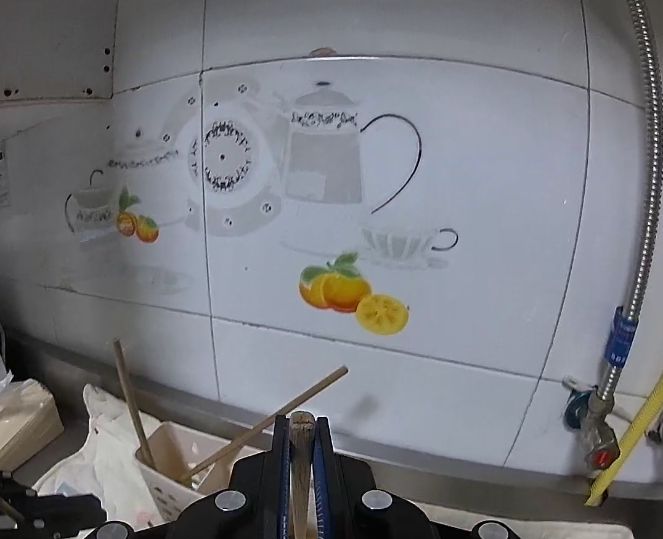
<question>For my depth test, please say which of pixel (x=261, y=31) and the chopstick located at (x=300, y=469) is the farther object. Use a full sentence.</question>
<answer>Out of pixel (x=261, y=31) and the chopstick located at (x=300, y=469), the one further from the camera is pixel (x=261, y=31).</answer>
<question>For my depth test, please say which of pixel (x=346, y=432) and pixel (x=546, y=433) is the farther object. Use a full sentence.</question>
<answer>Out of pixel (x=346, y=432) and pixel (x=546, y=433), the one further from the camera is pixel (x=346, y=432).</answer>
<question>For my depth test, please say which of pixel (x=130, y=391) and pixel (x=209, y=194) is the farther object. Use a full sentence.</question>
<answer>Out of pixel (x=130, y=391) and pixel (x=209, y=194), the one further from the camera is pixel (x=209, y=194).</answer>
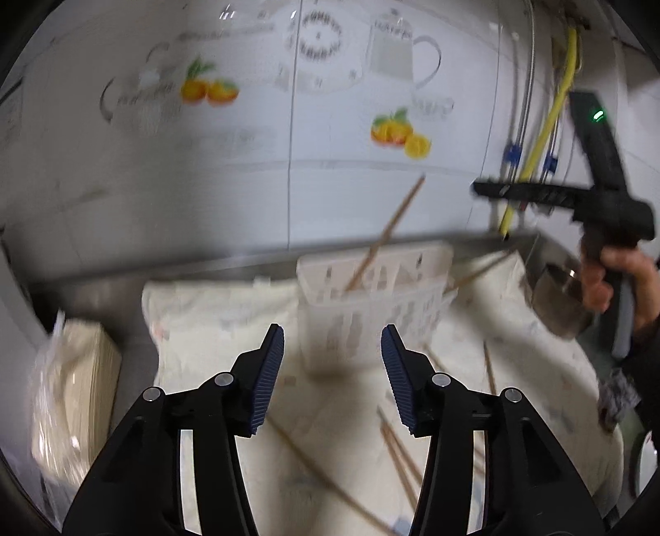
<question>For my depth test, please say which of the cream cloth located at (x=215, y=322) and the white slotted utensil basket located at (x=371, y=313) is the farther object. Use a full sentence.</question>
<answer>Out of the cream cloth located at (x=215, y=322) and the white slotted utensil basket located at (x=371, y=313), the one further from the camera is the cream cloth.</answer>
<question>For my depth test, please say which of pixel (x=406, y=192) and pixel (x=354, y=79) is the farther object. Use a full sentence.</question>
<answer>Out of pixel (x=406, y=192) and pixel (x=354, y=79), the one further from the camera is pixel (x=406, y=192).</answer>
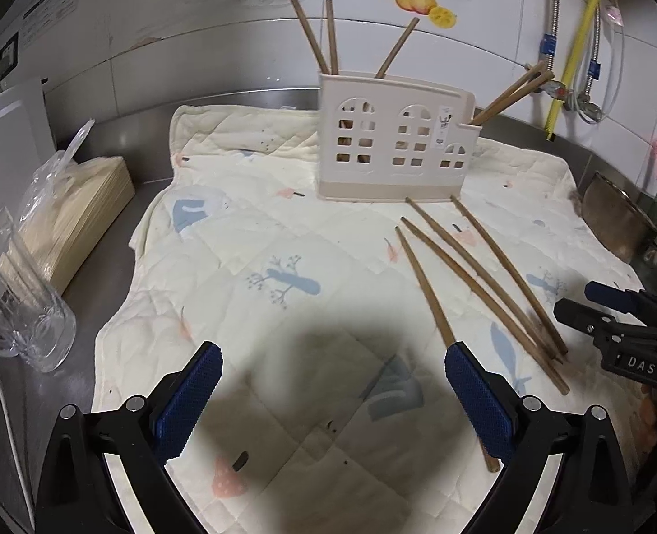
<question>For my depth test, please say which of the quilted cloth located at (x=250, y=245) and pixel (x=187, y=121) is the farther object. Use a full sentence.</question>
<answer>Out of the quilted cloth located at (x=250, y=245) and pixel (x=187, y=121), the one further from the camera is pixel (x=187, y=121).</answer>
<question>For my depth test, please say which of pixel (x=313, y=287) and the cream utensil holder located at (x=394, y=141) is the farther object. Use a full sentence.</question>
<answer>Out of pixel (x=313, y=287) and the cream utensil holder located at (x=394, y=141), the one further from the camera is the cream utensil holder located at (x=394, y=141).</answer>
